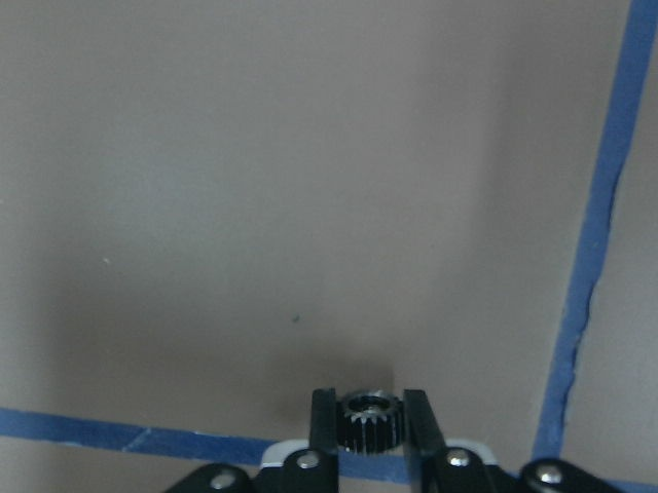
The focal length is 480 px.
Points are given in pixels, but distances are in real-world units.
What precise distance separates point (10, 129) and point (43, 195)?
22mm

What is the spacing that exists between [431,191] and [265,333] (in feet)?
0.234

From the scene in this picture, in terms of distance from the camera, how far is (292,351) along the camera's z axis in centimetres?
15.9

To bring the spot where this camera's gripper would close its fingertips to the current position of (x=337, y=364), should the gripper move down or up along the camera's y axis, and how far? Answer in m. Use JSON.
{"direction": "up", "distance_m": 0.019}

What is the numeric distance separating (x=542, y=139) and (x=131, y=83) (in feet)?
0.423

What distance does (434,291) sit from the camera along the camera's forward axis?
0.158 m

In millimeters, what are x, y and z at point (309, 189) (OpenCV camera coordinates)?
(-7, -19, 152)

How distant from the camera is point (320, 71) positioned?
146 mm

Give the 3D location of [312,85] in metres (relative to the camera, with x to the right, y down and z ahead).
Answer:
(-0.006, -0.050, 0.147)

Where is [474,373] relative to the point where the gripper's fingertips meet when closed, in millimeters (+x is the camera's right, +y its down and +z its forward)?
(36, -15, 2)

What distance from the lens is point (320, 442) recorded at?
120 mm

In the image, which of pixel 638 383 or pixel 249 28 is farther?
pixel 638 383

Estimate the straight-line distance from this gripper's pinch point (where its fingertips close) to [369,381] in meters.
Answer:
0.012

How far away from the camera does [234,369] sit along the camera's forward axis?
0.160 metres

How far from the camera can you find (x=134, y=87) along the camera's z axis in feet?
0.477

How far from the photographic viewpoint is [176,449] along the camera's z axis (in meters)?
0.163

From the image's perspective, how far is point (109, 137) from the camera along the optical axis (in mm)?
148

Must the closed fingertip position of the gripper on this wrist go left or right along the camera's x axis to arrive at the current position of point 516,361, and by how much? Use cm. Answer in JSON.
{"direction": "right", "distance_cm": 5.0}

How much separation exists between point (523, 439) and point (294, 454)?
95mm

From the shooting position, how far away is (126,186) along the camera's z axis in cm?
15.0

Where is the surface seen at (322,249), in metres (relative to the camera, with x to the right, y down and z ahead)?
(-0.003, 0.000, 0.154)

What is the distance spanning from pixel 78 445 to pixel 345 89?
14.8cm

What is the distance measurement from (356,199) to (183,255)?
2.30 inches
